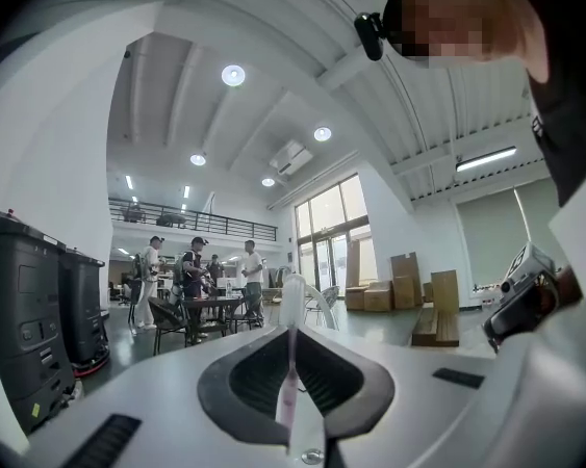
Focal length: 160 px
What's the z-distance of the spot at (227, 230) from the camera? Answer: Roughly 5.69 meters
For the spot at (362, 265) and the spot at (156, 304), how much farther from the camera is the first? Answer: Roughly 3.28 meters
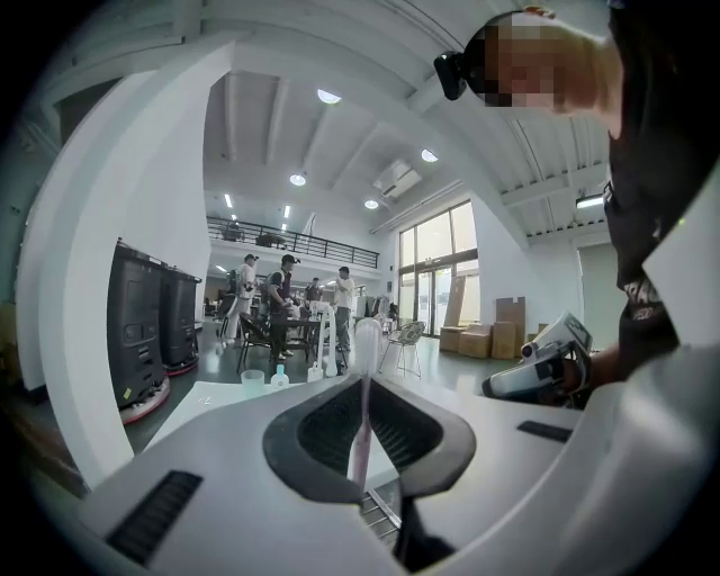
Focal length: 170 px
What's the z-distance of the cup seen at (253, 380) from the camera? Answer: Roughly 0.46 meters
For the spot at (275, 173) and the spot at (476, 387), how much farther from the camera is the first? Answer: Roughly 2.86 meters
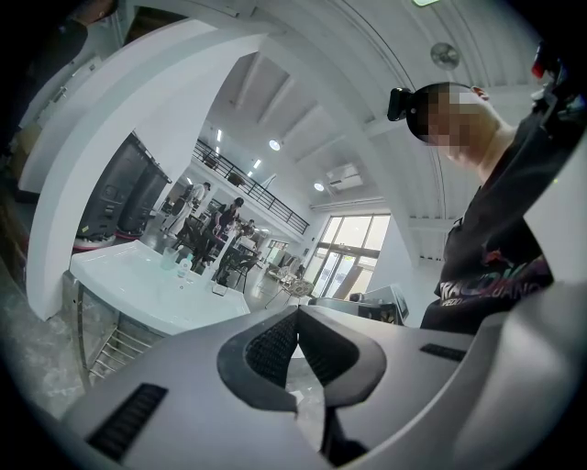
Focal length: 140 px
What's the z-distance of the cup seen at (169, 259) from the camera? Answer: Roughly 0.53 meters
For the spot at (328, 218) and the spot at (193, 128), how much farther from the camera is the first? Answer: Roughly 4.89 meters
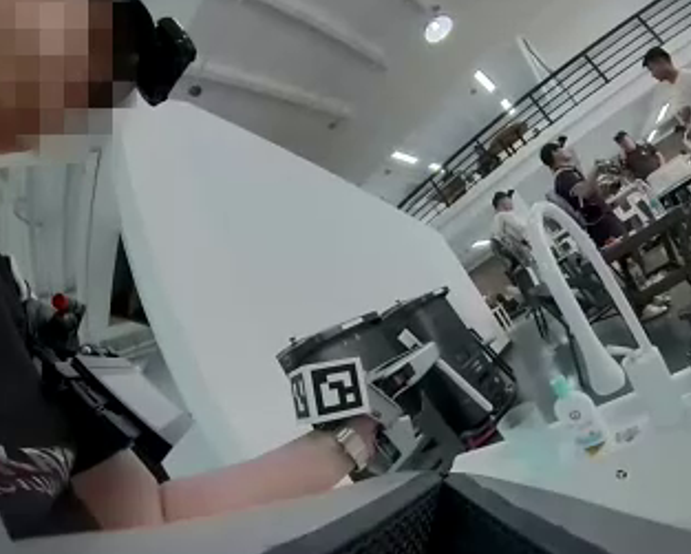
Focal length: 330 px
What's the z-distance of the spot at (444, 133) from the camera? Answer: Roughly 5.87 meters
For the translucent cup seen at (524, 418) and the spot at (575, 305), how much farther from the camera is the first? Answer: Roughly 0.22 meters
